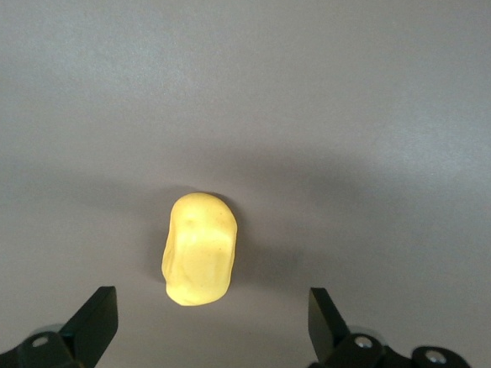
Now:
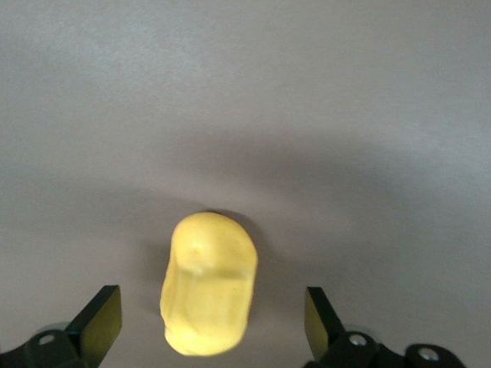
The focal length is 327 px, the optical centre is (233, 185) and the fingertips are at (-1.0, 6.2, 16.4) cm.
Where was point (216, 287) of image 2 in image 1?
[205, 248]
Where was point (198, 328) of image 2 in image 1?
[192, 280]
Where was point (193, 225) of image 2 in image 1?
[188, 201]
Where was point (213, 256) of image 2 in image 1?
[203, 224]
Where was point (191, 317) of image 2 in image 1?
[186, 271]
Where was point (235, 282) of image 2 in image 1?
[220, 244]
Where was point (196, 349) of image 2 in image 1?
[191, 298]
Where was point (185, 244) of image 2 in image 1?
[181, 215]
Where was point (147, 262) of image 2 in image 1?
[148, 236]
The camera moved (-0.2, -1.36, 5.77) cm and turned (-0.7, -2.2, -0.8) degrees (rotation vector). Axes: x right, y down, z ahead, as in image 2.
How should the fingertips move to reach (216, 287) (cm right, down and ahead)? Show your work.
Same point in image 1: (205, 248)
Lens distortion: small
With the camera's turn undone = (205, 248) rotated by (0.7, 2.2, 0.8) degrees = (217, 243)
Shift in y = 243 - 287 = -44 px
Pixels from centre = 243 - 185 = 58 px
Depth = (focal length · move down - pixels from centre · move ahead) / shift = (327 · (-1.36) - 58 · 5.77) / (-44) = (-444.72 - 334.66) / (-44) = -779.38 / (-44) = 17.7 cm
Right of the camera = (x - centre x) · depth / focal length = (216 - 233) · 17.7 / 327 = -0.9 cm
Down from the camera = (y - centre y) · depth / focal length = (287 - 185) · 17.7 / 327 = 5.5 cm
From the fingertips = (right, down, depth) - fingertips = (-0.9, 5.5, 17.7) - (-1.0, 6.2, 16.4) = (0.1, -0.7, 1.3) cm
Is that point where the fingertips would close? maybe
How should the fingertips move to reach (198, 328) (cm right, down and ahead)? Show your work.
Same point in image 1: (192, 280)
Lens distortion: small
With the camera's turn undone = (192, 280) rotated by (0.7, 2.2, 0.8) degrees = (204, 275)
Shift in y = 275 - 328 = -53 px
Pixels from centre = 275 - 185 = 90 px
Depth = (focal length · move down - pixels from centre · move ahead) / shift = (327 · (-1.36) - 90 · 5.77) / (-53) = (-444.72 - 519.3) / (-53) = -964.02 / (-53) = 18.2 cm
Right of the camera = (x - centre x) · depth / focal length = (198 - 233) · 18.2 / 327 = -1.9 cm
Down from the camera = (y - centre y) · depth / focal length = (328 - 185) · 18.2 / 327 = 8.0 cm
From the fingertips = (right, down, depth) - fingertips = (-1.9, 8.0, 18.2) - (-1.0, 6.2, 16.4) = (-0.9, 1.8, 1.8) cm
Is that point where the fingertips would close? no
